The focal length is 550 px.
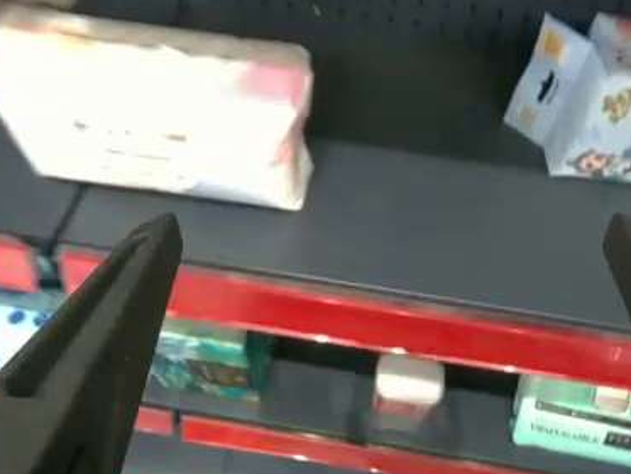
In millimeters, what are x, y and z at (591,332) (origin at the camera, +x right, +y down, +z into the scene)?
(181, 63, 355)

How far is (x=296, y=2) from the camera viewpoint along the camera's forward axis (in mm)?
555

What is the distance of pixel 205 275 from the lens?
0.387 metres

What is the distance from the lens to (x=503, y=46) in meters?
0.525

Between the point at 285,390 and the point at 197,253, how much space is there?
1.364 ft

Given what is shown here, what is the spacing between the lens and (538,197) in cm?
42.4

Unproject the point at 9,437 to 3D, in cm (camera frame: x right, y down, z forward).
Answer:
(-4.1, 2.7, 7.6)

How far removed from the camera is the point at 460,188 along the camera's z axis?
0.429 meters

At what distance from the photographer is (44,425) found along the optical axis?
0.078 m

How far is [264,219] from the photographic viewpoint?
0.412m

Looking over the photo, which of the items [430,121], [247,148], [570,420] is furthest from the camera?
[570,420]

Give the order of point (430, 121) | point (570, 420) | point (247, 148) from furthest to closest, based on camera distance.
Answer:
point (570, 420) → point (430, 121) → point (247, 148)

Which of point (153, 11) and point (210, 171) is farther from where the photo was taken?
point (153, 11)

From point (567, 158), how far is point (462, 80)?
5.25 inches

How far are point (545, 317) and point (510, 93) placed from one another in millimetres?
225

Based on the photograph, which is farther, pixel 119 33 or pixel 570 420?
pixel 570 420

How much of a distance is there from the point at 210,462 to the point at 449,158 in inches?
33.20

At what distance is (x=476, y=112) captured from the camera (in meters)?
0.480

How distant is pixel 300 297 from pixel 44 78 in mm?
212

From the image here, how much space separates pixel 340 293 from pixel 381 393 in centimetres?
35.0

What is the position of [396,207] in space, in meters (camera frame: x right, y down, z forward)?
(0.061, -0.022, 0.419)

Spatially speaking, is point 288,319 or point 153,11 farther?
point 153,11

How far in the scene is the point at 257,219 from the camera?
1.354 feet
